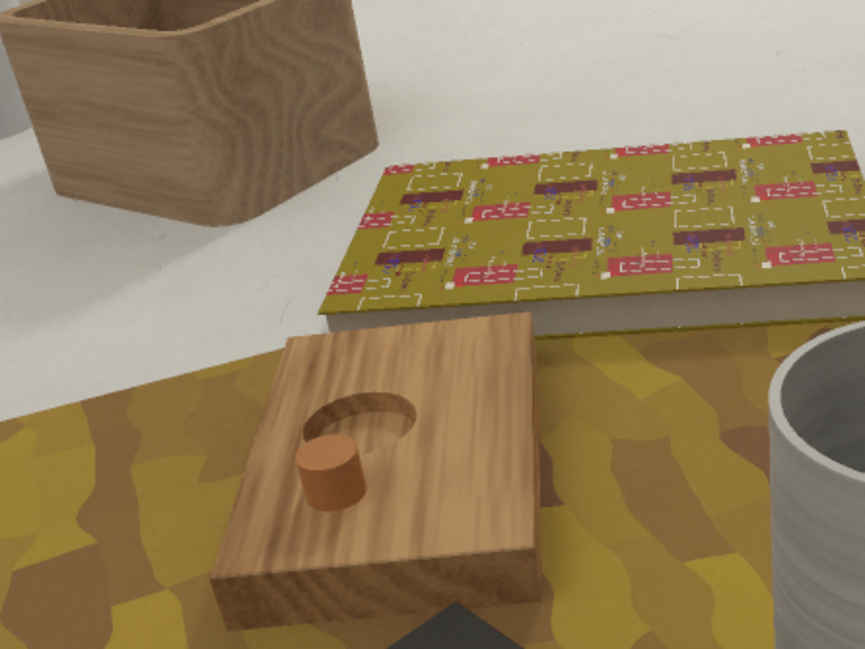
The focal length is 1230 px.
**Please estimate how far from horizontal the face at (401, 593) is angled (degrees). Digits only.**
90

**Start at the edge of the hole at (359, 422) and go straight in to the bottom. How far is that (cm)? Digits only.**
0.7

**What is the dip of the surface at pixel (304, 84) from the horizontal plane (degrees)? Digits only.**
90

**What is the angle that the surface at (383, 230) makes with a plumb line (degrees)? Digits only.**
90

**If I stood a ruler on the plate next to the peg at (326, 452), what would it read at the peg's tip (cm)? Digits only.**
1.3

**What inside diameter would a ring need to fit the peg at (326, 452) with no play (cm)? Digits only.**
1.6

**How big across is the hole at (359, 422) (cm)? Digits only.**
3.2

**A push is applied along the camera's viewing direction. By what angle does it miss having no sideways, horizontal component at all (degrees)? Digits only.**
62

